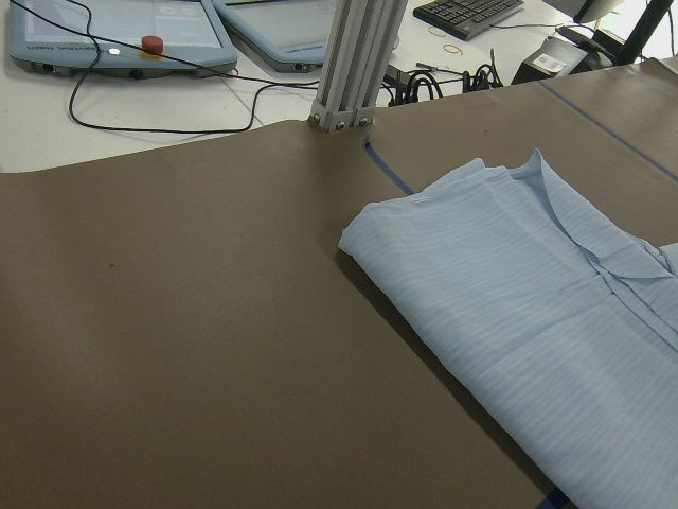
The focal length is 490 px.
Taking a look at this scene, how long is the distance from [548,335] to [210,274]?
26.6cm

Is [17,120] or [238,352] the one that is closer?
[238,352]

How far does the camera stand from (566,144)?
0.64 m

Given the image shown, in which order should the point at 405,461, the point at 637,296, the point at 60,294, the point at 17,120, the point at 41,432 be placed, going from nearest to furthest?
1. the point at 41,432
2. the point at 405,461
3. the point at 60,294
4. the point at 637,296
5. the point at 17,120

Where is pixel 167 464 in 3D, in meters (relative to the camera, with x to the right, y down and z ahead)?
(-0.092, 0.112, 0.265)

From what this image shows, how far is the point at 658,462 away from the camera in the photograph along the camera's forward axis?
32.4 centimetres

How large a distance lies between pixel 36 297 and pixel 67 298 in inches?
0.70

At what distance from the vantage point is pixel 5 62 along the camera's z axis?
2.131 ft

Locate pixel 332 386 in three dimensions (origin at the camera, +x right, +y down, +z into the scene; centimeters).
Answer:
(-0.5, 8.4, 32.0)

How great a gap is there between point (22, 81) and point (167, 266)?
18.15 inches

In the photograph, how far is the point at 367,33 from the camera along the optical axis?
1.487 ft

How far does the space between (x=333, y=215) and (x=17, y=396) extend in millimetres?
265

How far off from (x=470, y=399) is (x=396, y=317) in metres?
0.08

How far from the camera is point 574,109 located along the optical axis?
724 millimetres

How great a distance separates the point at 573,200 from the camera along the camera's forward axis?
520 mm

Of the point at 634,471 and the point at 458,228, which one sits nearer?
the point at 634,471

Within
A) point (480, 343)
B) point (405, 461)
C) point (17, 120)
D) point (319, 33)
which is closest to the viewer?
point (405, 461)

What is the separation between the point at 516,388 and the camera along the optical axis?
33.3 cm

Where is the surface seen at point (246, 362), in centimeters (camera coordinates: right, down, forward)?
(-6.0, 6.8, 31.8)

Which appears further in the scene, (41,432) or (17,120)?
(17,120)

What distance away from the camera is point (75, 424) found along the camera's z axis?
267 mm

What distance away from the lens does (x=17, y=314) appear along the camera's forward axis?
0.30m

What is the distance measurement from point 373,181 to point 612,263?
9.73 inches
